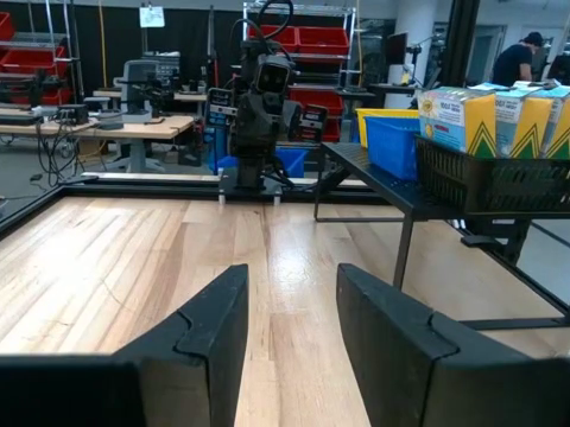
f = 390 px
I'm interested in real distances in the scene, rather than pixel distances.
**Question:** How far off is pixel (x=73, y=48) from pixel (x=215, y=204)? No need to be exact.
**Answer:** 470 cm

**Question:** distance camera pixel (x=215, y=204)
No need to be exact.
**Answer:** 73 cm

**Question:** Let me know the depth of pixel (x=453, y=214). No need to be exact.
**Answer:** 35 cm

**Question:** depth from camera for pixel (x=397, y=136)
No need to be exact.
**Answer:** 42 cm

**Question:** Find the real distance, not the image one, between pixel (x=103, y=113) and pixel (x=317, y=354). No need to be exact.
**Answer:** 224 cm

